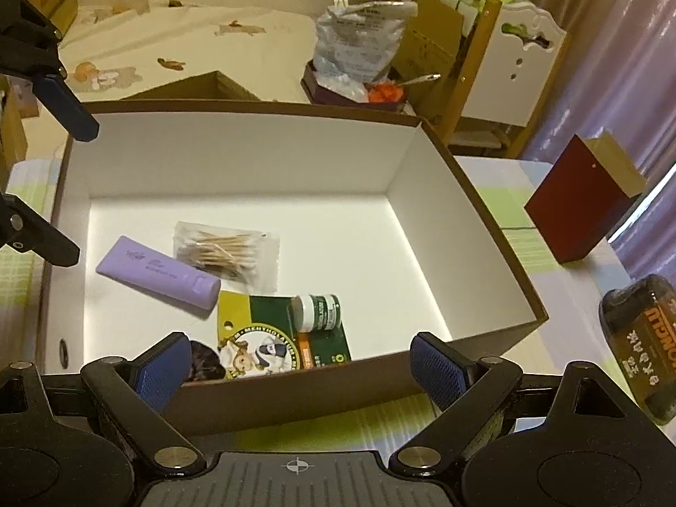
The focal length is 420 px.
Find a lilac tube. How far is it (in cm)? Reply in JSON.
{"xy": [132, 263], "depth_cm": 33.2}
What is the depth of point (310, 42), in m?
1.35
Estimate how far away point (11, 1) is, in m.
0.15
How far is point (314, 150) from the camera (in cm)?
40.8
